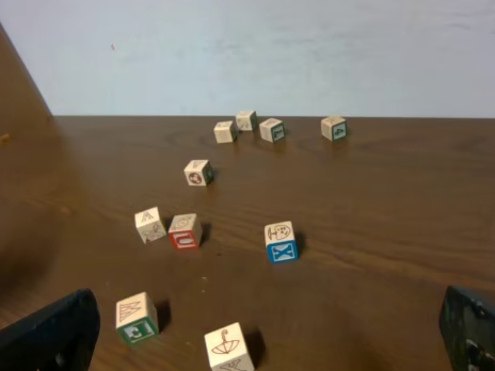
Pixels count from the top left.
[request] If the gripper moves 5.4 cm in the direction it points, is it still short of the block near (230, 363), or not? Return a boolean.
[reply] true
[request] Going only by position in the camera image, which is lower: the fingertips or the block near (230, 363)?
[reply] the block near (230, 363)
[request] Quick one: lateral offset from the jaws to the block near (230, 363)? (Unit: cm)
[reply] left: 2.5 cm
